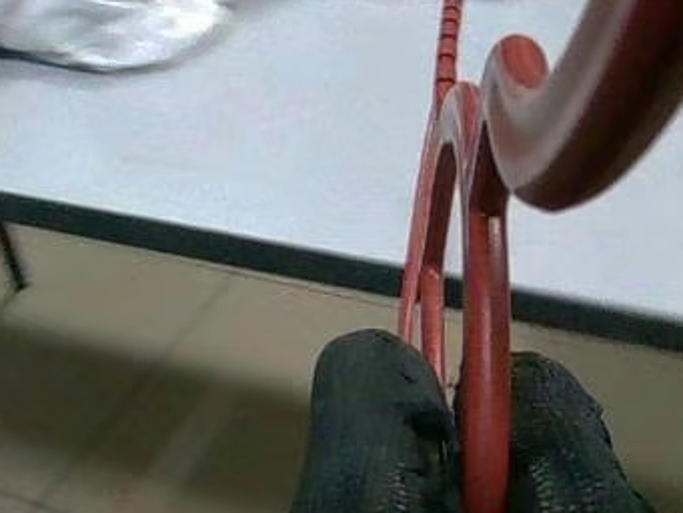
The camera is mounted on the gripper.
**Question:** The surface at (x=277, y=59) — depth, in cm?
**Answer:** 46.2cm.

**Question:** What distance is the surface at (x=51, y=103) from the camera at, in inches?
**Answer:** 16.6in.

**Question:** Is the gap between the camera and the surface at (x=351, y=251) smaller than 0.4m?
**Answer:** Yep.

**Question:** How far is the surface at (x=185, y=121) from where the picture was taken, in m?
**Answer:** 0.403m.

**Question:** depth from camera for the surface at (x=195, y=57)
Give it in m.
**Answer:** 0.465m.

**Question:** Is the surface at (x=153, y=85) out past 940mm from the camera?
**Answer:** Nope.

